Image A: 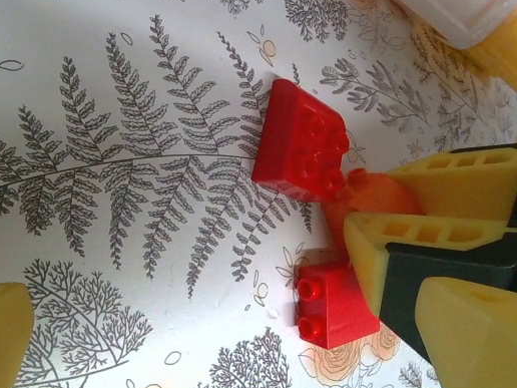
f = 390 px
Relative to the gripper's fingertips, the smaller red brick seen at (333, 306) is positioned 5 cm to the right, 6 cm down and 5 cm forward.
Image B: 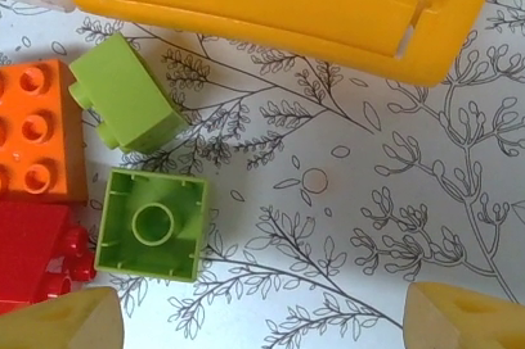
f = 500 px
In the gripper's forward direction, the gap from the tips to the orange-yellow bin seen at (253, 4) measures 8 cm.
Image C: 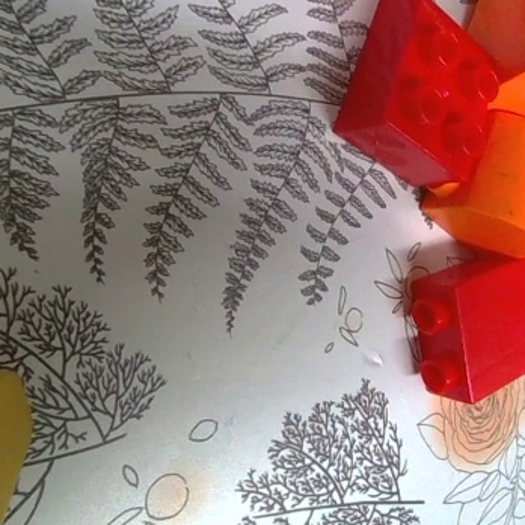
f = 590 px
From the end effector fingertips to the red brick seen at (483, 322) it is 7 cm.
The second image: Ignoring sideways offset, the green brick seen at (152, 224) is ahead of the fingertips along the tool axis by 6 cm.
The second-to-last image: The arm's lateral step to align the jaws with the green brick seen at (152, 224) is 3 cm to the left.
